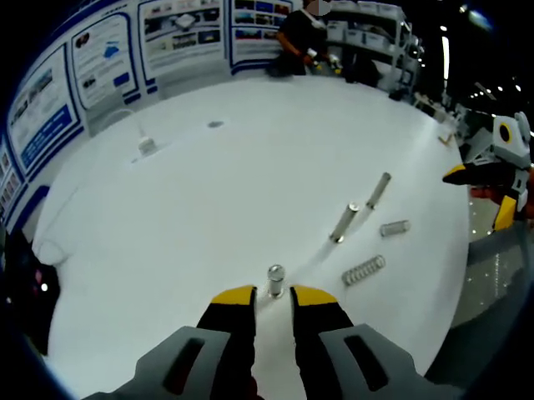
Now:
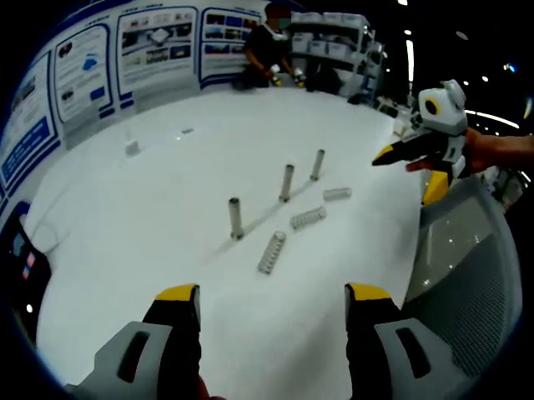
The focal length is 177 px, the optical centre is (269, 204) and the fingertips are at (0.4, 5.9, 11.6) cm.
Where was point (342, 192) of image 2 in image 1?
[399, 227]
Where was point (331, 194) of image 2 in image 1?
[388, 227]
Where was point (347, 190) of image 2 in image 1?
[405, 223]
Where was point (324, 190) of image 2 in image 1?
[381, 223]
